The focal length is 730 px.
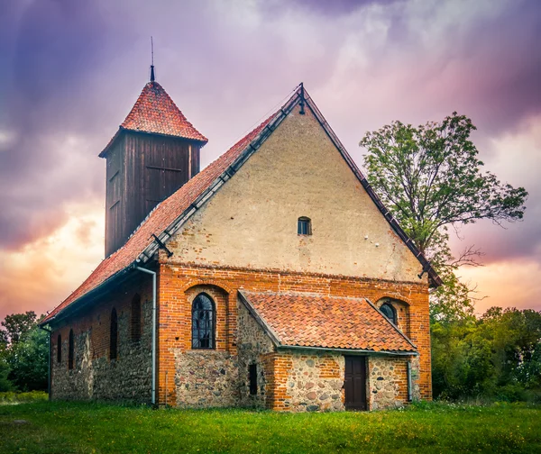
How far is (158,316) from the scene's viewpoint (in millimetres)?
20891

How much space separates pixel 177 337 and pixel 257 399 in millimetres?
2916

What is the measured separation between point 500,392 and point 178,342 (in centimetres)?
1901

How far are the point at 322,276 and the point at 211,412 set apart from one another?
6.44 m

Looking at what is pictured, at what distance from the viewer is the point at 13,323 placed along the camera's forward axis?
69.8 m

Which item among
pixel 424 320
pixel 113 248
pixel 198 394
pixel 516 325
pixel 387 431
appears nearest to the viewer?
pixel 387 431

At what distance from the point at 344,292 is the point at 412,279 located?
9.59 feet

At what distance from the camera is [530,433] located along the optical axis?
15922 millimetres

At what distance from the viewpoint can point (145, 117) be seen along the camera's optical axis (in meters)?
31.5

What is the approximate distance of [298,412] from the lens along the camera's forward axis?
1947 cm

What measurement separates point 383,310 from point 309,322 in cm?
461

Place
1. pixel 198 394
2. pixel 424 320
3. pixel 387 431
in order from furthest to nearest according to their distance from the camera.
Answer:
pixel 424 320, pixel 198 394, pixel 387 431

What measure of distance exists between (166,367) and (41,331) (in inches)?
1258

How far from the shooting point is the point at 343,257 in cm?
2417

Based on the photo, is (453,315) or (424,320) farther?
(453,315)

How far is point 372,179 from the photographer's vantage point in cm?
3466

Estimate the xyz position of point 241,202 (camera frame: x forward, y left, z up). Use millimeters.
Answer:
(22719, 915, 774)

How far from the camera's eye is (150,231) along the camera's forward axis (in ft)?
84.9

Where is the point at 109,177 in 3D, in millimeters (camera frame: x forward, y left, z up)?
(33312, 7369, 2250)

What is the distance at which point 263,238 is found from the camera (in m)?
22.9

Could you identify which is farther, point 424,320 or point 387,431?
point 424,320

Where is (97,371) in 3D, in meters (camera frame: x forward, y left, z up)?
(26.66, 6.33, -5.30)

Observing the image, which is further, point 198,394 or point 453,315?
point 453,315
